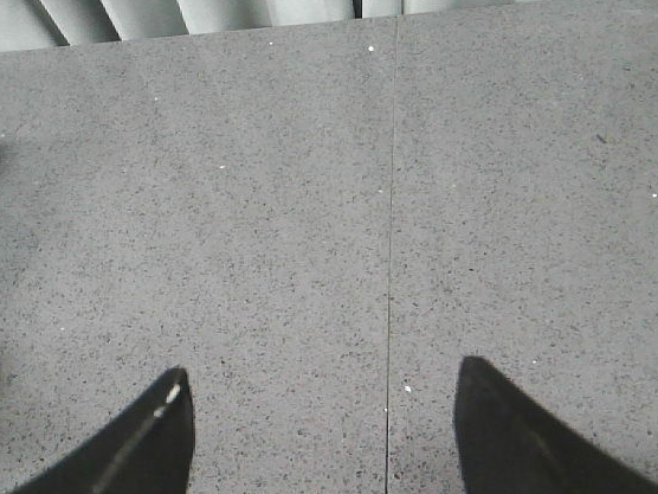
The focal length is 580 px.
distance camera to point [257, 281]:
17.8 inches
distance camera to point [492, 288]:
16.4 inches
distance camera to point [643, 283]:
15.8 inches
